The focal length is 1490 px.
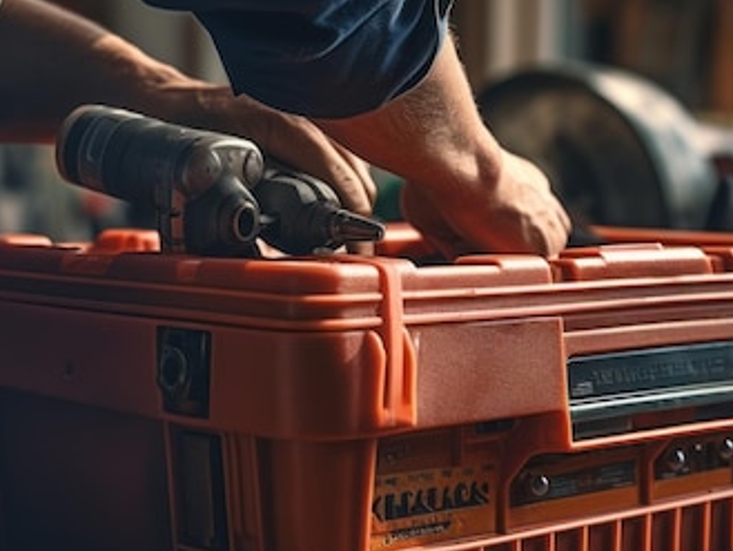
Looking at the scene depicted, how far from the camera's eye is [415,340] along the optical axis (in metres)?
0.81

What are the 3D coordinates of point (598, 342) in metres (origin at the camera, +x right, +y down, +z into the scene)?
(0.14, 0.04, 0.91)

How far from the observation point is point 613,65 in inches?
167

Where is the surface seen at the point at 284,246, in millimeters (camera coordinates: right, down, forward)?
(-51, -18, 920)

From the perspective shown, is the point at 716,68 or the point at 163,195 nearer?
the point at 163,195

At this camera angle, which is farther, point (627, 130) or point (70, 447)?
point (627, 130)

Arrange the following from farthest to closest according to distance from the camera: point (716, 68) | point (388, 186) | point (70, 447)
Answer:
point (716, 68)
point (388, 186)
point (70, 447)

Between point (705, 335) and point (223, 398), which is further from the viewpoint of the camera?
point (705, 335)

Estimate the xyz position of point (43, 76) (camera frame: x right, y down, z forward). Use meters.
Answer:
(-0.24, -0.15, 1.12)

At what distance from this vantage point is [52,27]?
1.12m

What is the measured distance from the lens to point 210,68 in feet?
11.8

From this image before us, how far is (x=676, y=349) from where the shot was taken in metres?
0.96

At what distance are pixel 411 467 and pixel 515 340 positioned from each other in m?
0.09

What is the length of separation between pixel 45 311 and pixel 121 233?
0.77ft

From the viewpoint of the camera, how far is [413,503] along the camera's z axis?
2.81 feet

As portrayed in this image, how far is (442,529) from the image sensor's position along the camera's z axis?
87 cm

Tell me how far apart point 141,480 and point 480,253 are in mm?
307

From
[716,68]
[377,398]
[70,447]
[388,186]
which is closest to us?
[377,398]

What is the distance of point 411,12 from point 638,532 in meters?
0.38

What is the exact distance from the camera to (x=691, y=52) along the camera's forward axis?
4184mm

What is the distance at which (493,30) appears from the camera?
3795 mm

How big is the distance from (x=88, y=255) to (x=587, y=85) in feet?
3.10

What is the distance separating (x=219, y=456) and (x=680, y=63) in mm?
3564
